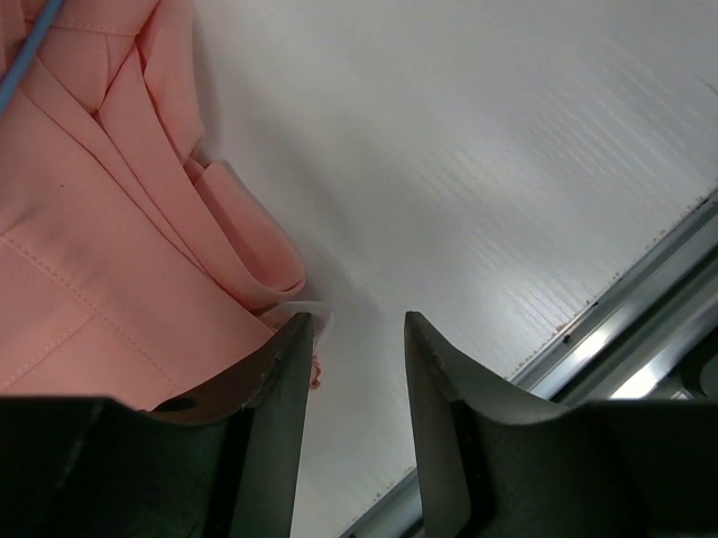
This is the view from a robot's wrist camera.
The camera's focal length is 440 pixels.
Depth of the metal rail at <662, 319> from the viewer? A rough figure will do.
18 centimetres.
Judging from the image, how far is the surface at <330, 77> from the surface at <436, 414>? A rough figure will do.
15 centimetres.
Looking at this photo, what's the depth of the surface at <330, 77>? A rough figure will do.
18 centimetres.
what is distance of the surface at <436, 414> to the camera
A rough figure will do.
9 centimetres.
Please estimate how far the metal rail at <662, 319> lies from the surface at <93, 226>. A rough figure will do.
23 centimetres.
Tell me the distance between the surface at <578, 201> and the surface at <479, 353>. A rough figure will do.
8 centimetres.
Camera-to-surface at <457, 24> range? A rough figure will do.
18 centimetres.
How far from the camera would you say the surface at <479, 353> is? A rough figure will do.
18 centimetres.
